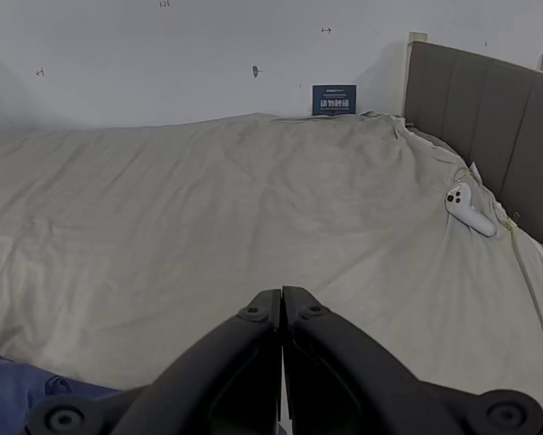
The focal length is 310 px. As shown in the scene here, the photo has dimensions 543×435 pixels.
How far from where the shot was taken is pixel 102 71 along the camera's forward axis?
104.6 cm

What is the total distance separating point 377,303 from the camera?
16.86 inches

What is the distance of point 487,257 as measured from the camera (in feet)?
1.512

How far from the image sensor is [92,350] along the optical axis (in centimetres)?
37.1

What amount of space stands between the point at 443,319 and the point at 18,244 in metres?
0.777

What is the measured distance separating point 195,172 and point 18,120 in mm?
1155

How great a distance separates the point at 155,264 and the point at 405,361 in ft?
1.338

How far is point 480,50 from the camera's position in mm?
1004

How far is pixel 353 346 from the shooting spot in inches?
2.93

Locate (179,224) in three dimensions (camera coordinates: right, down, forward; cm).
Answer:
(-17.9, 1.7, 59.8)

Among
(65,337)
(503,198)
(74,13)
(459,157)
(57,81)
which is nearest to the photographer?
(65,337)

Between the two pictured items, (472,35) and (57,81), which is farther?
(57,81)

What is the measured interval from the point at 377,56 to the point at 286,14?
0.395 meters

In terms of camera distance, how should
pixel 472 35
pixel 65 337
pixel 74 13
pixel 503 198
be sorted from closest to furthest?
pixel 65 337 < pixel 503 198 < pixel 74 13 < pixel 472 35

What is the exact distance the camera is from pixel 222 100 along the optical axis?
114.1 cm

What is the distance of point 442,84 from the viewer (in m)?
0.756

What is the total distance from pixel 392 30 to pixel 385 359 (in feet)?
4.121

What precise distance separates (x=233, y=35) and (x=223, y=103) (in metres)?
0.271

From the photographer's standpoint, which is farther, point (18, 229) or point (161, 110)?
point (161, 110)

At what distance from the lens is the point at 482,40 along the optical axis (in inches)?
38.48

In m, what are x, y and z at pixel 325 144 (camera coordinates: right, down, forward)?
(0.158, -0.207, 0.870)

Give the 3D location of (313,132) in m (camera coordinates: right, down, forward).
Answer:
(0.136, -0.270, 0.958)

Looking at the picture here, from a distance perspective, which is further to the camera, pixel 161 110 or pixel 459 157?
pixel 161 110
